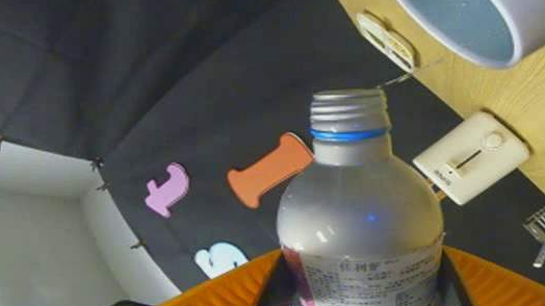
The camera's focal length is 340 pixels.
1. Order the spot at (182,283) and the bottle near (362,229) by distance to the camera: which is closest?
bottle near (362,229)
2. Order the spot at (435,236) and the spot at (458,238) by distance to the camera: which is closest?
spot at (435,236)
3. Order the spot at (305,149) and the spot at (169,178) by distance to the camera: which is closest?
spot at (305,149)
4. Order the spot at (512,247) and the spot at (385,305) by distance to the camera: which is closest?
spot at (385,305)
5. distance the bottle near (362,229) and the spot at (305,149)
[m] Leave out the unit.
0.679
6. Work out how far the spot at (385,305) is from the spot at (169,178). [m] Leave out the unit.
0.914
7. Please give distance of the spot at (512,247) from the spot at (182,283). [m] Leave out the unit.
0.923
